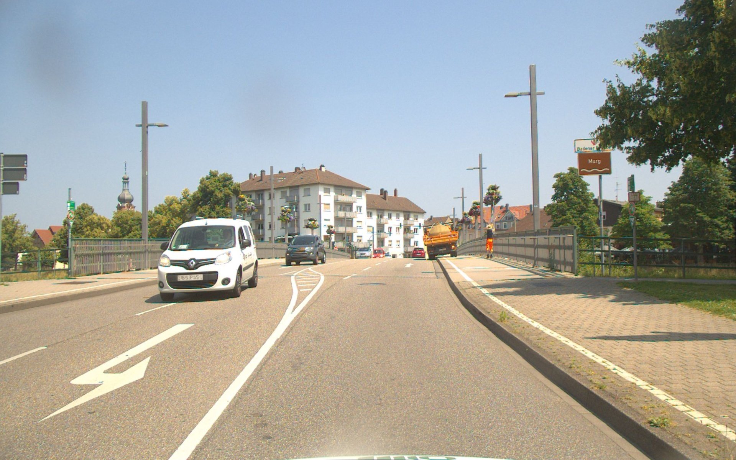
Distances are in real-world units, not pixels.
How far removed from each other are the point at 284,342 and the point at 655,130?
9.69 metres

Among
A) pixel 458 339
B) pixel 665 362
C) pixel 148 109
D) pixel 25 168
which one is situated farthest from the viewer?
pixel 148 109

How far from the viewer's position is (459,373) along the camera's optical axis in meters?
6.55

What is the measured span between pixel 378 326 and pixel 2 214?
13.6 metres

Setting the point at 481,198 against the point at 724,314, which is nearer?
the point at 724,314

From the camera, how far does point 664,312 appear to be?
9315 millimetres

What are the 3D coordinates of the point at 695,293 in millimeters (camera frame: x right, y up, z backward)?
(5758, -1145, -11069)

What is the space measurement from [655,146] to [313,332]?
8.81 m

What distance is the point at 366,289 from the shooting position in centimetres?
1548

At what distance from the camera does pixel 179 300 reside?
13.6 metres

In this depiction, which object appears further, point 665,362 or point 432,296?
point 432,296

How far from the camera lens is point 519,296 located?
12340 millimetres

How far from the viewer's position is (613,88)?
13.5 meters

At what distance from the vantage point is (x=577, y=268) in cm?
1884

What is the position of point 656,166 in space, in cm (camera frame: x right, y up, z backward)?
(605, 121, -1328)

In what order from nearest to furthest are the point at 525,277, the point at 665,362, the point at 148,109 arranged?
the point at 665,362, the point at 525,277, the point at 148,109

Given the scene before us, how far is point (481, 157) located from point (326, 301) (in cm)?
3363

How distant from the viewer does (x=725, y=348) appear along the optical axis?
665 centimetres

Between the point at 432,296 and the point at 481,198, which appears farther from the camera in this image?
the point at 481,198

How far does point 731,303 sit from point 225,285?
985 centimetres

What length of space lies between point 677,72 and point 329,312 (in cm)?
798

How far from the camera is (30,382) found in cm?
616

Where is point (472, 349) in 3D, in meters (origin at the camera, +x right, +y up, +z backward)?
(1.25, -1.49, -7.84)
